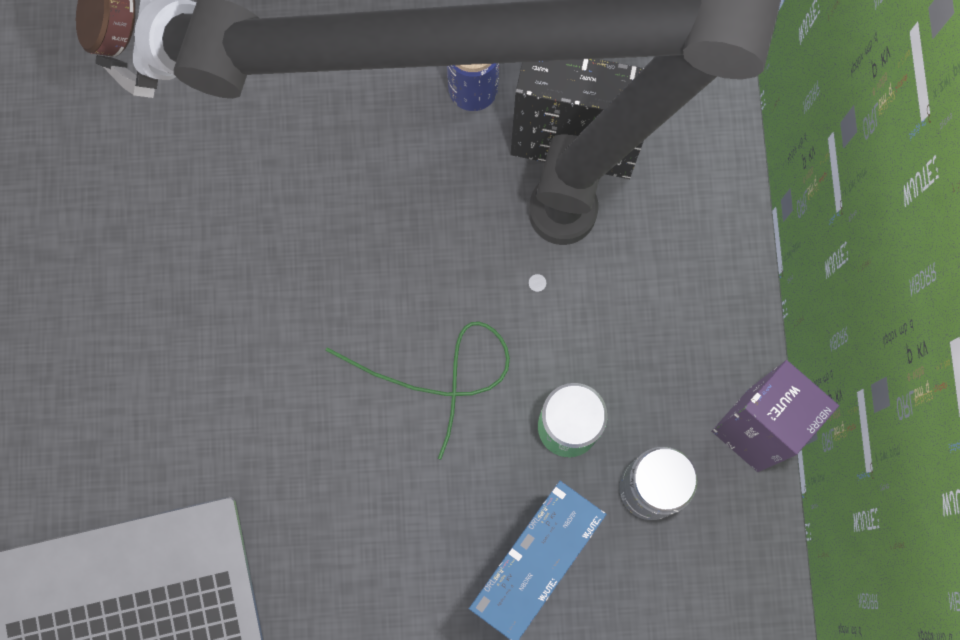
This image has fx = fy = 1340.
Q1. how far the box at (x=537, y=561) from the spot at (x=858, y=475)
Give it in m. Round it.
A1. I get 0.8 m.

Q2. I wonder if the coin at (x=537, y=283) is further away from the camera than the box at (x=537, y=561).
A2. Yes

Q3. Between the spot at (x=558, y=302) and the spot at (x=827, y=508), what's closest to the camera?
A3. That would be the spot at (x=558, y=302).

